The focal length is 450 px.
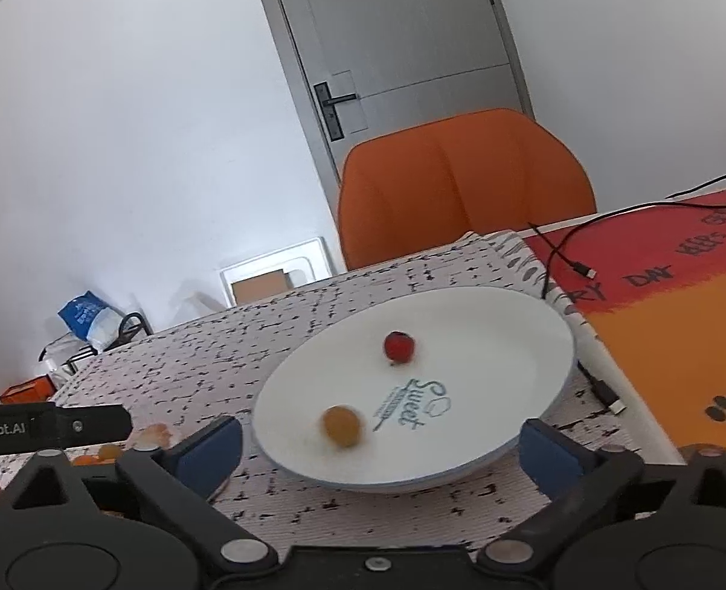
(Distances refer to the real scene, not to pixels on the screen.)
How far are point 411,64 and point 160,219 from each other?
121.7 cm

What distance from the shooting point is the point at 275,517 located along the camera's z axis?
9.19 inches

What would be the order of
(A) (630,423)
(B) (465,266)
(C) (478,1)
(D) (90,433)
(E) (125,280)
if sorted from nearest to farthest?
(D) (90,433)
(A) (630,423)
(B) (465,266)
(C) (478,1)
(E) (125,280)

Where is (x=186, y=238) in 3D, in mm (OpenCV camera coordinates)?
(-757, -248, 1833)

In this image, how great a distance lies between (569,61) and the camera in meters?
1.13

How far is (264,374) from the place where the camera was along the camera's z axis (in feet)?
1.29

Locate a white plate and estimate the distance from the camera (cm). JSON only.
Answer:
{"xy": [492, 337], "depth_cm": 31.0}

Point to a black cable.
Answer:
[565,259]

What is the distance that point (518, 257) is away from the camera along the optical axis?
450 mm

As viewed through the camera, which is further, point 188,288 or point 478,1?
point 188,288

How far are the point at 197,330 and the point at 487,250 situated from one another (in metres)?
0.39

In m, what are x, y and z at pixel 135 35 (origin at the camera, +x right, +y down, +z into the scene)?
(-0.972, -1.111, 1.509)

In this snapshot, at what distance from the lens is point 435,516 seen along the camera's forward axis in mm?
204

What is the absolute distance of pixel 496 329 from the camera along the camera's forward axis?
0.31m

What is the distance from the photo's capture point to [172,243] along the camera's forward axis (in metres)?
1.84

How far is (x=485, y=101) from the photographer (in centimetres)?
160.0

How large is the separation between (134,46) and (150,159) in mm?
517

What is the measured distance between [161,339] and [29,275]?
77.29 inches

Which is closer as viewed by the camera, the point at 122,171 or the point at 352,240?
the point at 352,240

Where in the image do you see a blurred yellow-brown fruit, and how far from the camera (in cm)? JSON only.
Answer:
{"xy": [342, 425], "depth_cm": 26.8}

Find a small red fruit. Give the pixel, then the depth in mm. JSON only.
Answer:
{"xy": [398, 346], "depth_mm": 333}
